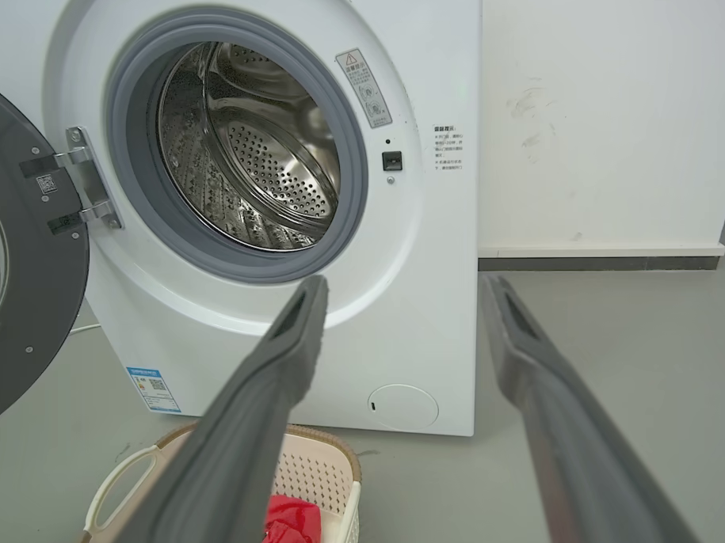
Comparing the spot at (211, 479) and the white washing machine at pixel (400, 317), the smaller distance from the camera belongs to the spot at (211, 479).
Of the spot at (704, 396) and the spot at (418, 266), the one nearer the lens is the spot at (418, 266).
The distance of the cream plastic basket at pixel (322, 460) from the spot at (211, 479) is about 533 mm.
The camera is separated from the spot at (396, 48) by 370 mm.
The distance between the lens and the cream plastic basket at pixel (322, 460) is 543 mm.
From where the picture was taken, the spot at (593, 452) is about 61 mm away.
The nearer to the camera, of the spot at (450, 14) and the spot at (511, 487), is the spot at (450, 14).
